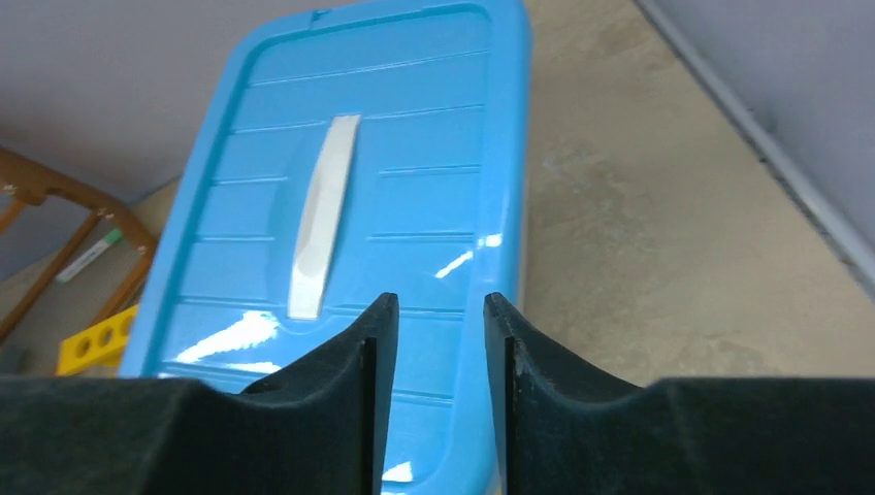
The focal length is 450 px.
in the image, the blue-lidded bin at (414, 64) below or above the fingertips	above
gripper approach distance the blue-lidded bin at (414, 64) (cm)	19.8
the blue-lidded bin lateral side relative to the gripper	left
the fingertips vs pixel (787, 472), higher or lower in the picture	higher
